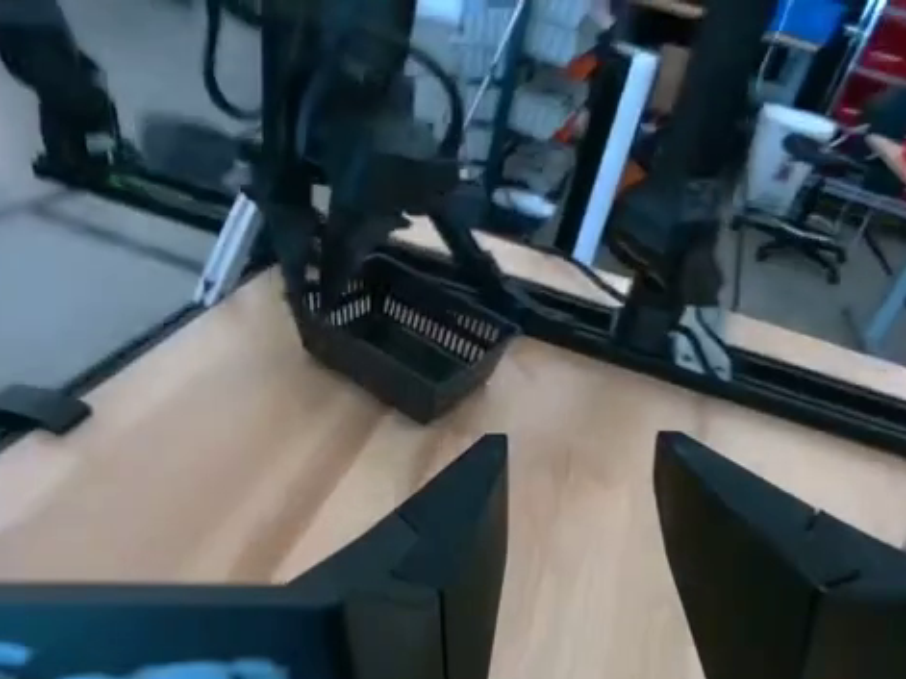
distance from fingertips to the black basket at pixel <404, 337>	437 mm
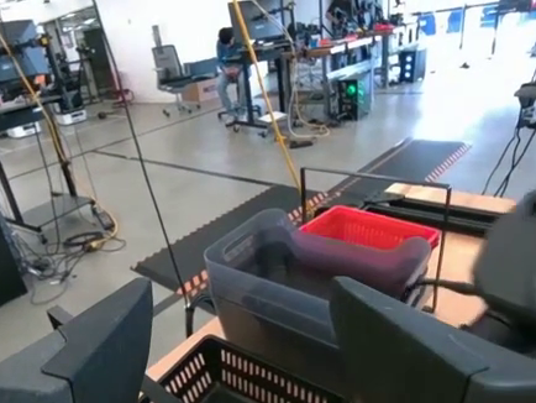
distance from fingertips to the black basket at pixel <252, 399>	361 mm
